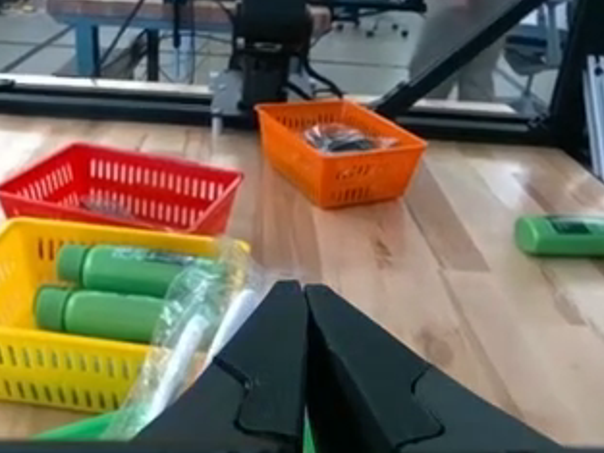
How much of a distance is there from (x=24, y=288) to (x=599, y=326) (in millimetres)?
438

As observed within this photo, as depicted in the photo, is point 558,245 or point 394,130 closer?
point 558,245

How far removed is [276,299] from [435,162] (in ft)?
2.478

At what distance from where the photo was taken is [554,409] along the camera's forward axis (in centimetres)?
41.3

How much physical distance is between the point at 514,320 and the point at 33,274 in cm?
36.8

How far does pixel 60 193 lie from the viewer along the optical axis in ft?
1.861

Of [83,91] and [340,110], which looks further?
[83,91]

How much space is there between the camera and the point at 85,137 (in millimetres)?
815

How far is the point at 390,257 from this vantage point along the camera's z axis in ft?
1.901

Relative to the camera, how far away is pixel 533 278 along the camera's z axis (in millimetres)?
570

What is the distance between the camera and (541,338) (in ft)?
1.596

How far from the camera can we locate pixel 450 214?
0.679 m

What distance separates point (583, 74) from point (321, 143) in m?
0.394

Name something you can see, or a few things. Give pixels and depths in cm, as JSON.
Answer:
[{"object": "table", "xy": [454, 297], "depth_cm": 52.7}]

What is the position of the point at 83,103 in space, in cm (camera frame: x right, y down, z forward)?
(-32.0, -18.1, 88.7)

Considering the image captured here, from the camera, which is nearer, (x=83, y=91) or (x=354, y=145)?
(x=354, y=145)

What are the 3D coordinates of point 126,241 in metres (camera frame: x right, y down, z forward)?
(-0.123, 0.011, 0.426)

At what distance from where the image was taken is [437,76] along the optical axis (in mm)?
886
